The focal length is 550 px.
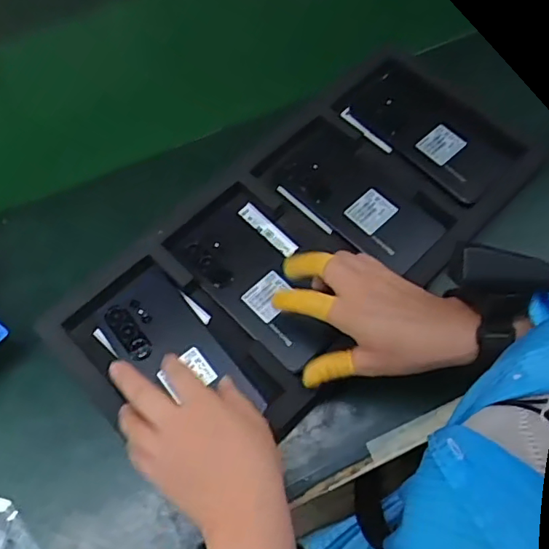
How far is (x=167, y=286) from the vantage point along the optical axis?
51.8 centimetres

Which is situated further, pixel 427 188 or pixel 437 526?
pixel 427 188

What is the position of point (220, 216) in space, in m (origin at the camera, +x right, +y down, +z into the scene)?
(-0.054, -0.058, 0.551)

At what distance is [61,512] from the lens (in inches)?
18.21

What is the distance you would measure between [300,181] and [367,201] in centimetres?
7.0

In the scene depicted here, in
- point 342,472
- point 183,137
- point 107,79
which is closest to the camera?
point 342,472

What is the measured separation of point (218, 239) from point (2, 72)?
3.524ft

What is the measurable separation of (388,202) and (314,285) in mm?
130

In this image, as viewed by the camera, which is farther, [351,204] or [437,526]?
[351,204]

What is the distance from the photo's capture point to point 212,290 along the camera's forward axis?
516 mm

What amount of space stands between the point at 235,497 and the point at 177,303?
0.694 feet

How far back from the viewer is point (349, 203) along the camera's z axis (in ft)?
1.781

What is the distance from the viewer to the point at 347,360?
0.434 metres

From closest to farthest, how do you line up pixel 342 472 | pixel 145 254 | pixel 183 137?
pixel 342 472 < pixel 145 254 < pixel 183 137

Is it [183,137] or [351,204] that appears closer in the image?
[351,204]

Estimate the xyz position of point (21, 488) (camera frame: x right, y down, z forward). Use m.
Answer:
(-0.216, 0.183, 0.472)

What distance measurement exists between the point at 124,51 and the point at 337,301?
828mm

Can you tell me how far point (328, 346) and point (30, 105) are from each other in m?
1.199

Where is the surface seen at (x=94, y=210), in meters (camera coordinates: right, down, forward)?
(-0.185, -0.066, 0.569)

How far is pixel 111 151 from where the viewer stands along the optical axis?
1.455 meters

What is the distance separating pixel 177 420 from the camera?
1.236 feet

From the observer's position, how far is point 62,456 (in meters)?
0.480

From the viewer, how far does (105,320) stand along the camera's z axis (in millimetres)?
498
